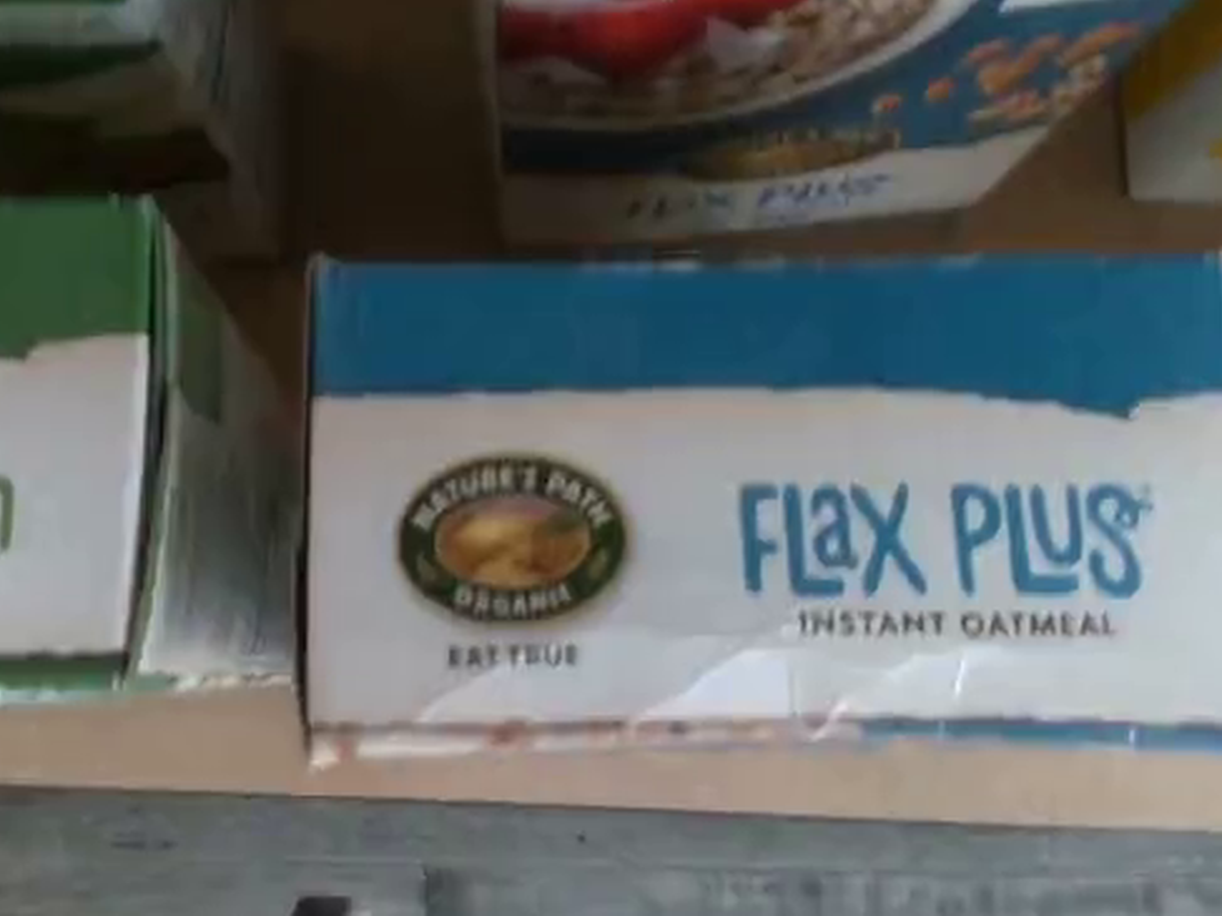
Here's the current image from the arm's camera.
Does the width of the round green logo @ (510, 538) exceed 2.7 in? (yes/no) No.
